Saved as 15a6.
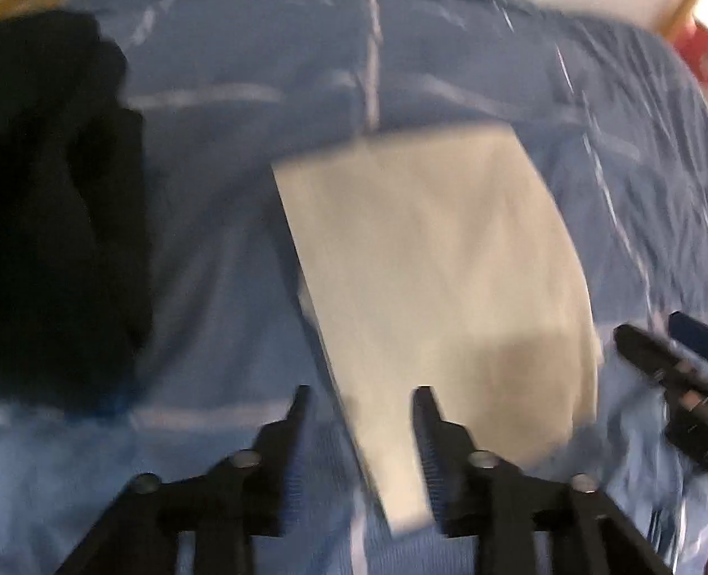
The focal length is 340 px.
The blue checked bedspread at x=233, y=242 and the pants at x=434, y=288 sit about 5 inches from each other.
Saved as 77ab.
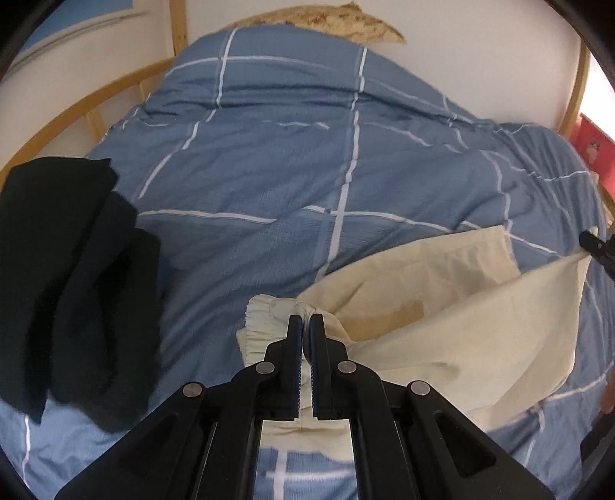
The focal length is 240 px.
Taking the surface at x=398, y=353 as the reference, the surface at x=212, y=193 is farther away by 6 inches.
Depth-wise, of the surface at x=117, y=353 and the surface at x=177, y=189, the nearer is the surface at x=117, y=353.
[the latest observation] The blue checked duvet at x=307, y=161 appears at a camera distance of 13 inches.
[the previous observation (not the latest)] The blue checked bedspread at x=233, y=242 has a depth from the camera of 8 inches.
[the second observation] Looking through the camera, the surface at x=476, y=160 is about 14 inches away.
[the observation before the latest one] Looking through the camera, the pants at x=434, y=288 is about 8 inches away.
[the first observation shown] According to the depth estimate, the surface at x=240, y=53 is 11 inches from the camera.
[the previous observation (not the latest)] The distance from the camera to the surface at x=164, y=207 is 8 inches.
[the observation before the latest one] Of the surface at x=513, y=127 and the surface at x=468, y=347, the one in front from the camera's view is the surface at x=468, y=347.
